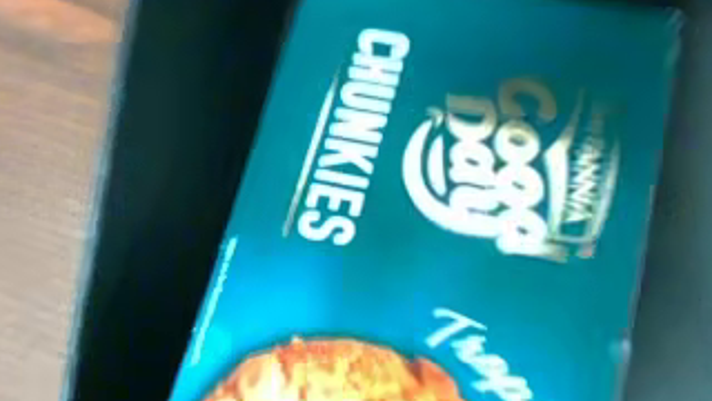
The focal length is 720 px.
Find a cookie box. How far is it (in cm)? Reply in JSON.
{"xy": [414, 355], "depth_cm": 13.0}
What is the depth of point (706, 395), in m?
0.201
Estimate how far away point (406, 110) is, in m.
0.144
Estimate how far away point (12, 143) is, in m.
0.224
